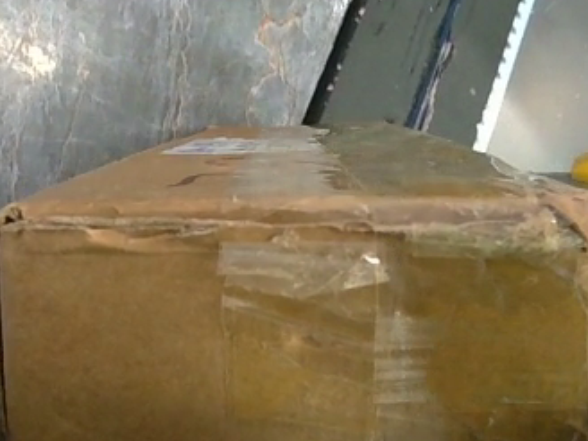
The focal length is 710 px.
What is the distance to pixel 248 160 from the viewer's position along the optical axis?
0.120 m

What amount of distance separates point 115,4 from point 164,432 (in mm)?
226

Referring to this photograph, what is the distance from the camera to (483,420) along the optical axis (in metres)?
0.080

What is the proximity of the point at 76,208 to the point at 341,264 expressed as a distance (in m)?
0.029

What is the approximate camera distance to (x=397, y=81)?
0.371 meters

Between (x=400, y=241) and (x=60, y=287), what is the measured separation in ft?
0.121

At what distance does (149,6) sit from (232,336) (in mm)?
231

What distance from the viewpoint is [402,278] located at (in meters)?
0.076

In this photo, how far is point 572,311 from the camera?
78 mm

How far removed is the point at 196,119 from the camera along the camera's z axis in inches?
11.75

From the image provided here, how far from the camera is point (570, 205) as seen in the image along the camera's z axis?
7.8 centimetres

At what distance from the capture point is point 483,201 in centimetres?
7.8

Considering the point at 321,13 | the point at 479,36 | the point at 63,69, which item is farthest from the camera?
the point at 479,36

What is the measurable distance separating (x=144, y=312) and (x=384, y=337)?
0.026 m

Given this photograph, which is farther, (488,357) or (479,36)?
(479,36)

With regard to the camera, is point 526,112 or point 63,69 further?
point 526,112

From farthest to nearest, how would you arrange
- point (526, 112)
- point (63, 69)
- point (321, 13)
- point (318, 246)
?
1. point (526, 112)
2. point (321, 13)
3. point (63, 69)
4. point (318, 246)

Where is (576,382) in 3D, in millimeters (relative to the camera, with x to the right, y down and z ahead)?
(32, 18, 79)

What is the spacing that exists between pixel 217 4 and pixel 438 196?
243mm

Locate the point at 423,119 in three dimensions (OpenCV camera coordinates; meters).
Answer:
(0.071, -0.056, 0.383)

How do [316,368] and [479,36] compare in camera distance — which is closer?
[316,368]

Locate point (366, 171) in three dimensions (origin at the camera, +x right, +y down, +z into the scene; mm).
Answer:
(10, -7, 101)

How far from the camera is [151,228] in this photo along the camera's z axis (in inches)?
2.94
